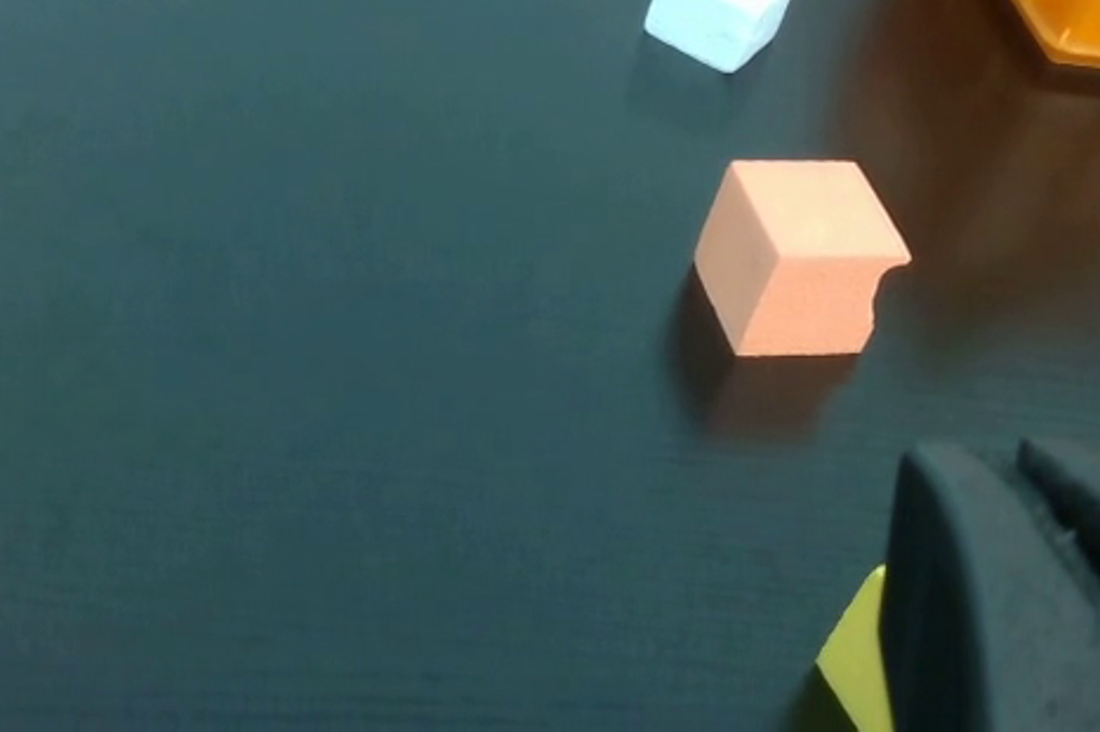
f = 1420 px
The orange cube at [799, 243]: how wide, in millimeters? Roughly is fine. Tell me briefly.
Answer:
About 59 millimetres, judging by the image.
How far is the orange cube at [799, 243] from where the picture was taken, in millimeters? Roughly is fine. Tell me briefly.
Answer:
It's 358 millimetres away.
